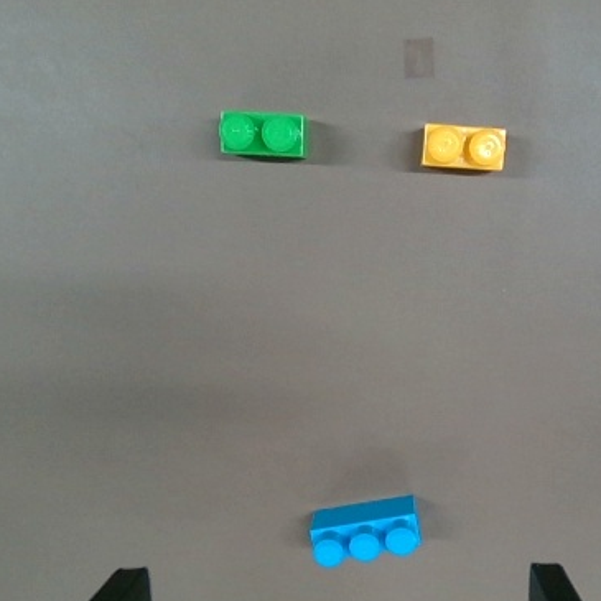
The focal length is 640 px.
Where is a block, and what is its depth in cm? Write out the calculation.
Position in the image: (363, 531)
Opposite edges: (312, 540), (418, 523)
Span in pixels = √((418 − 312)² + (540 − 523)²) = 107 px
Physical span ≈ 9.3 cm
Distance = focal length × physical span / span in pixels = 640 × 9.3 / 107 = 55.6 cm
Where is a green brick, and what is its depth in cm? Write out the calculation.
Position in the image: (249, 132)
Opposite edges: (219, 131), (306, 136)
Span in pixels = √((306 − 219)² + (136 − 131)²) = 87 px
Physical span ≈ 6.4 cm
Distance = focal length × physical span / span in pixels = 640 × 6.4 / 87 = 47.1 cm
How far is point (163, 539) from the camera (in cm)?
59.9
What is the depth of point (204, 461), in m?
0.58
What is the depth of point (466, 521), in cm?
59.6
